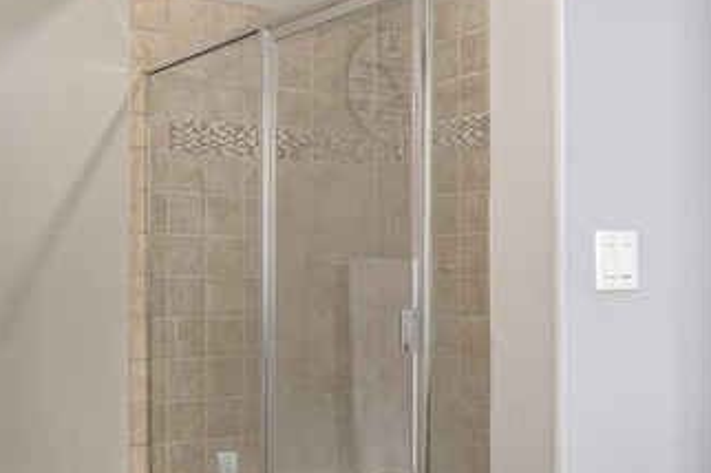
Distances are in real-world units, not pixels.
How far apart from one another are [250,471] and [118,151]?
4.04 feet

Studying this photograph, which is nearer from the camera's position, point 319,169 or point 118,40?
point 319,169

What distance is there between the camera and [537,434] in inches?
81.4

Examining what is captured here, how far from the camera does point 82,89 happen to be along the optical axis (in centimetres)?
371

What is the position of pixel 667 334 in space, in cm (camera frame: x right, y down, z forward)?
(63, 20, 221)

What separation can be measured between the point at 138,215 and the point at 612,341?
6.89 ft

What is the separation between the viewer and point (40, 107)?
3627mm

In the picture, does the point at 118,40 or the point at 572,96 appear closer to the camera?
the point at 572,96

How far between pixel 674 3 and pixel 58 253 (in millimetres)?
2182

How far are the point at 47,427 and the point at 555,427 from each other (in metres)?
2.10

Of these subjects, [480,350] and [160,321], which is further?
[160,321]

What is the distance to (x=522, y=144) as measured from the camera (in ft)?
7.00

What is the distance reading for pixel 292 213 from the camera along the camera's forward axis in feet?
10.1

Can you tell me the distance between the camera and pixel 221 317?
11.2 feet

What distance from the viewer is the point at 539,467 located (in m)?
2.06

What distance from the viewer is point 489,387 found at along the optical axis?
2.35m

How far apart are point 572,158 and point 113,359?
213 cm

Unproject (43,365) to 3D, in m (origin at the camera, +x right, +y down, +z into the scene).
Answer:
(-1.02, 0.42, 3.59)

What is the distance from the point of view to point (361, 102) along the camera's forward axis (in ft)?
9.11

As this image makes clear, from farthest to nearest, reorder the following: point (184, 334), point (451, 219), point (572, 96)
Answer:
1. point (184, 334)
2. point (451, 219)
3. point (572, 96)

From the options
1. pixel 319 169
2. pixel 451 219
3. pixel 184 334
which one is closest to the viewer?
pixel 451 219

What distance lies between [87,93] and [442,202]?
1669 millimetres

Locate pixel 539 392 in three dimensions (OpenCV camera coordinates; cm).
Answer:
(35, 29, 207)
